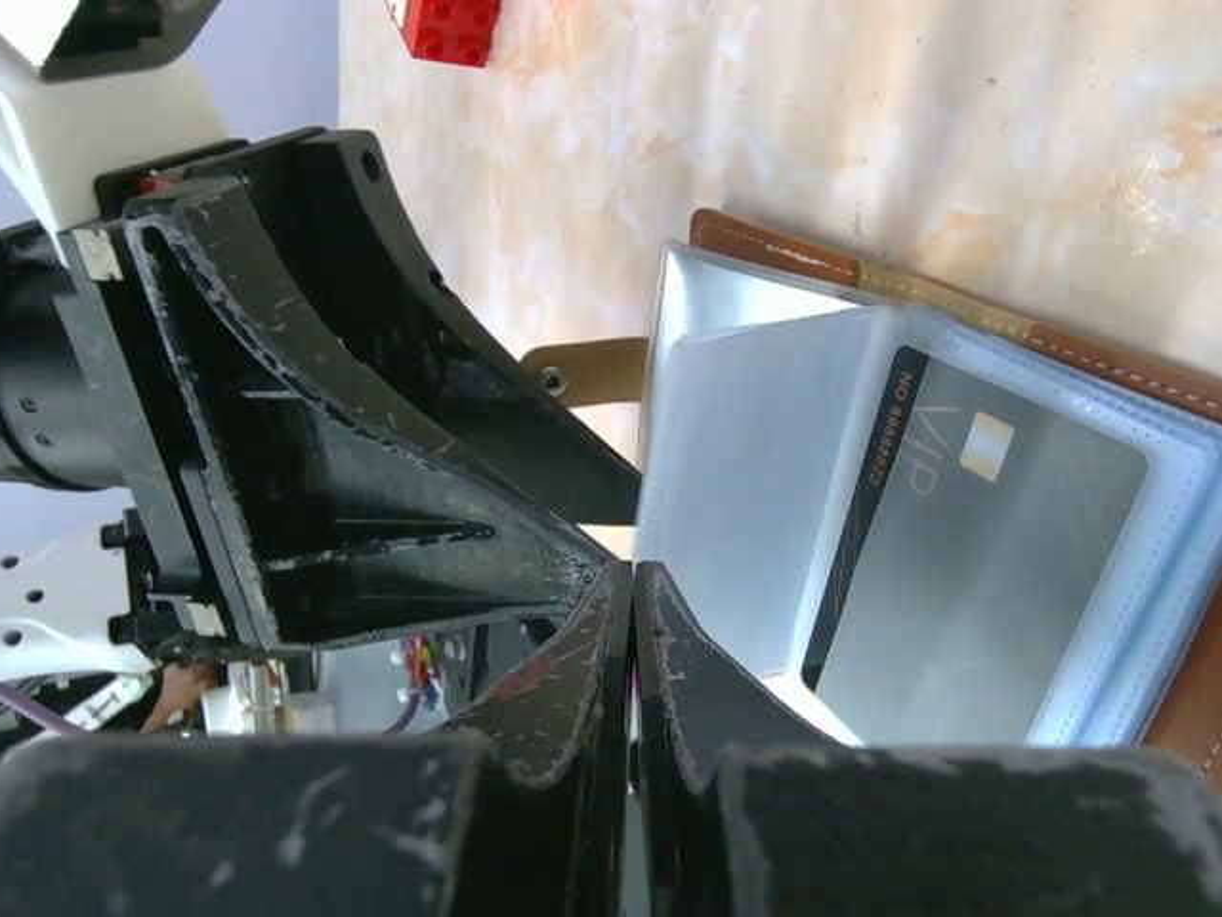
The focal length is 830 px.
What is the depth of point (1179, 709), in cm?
12.9
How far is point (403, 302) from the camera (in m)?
0.20
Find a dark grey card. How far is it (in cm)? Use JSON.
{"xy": [997, 491], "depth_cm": 15.0}
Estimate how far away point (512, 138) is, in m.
0.34
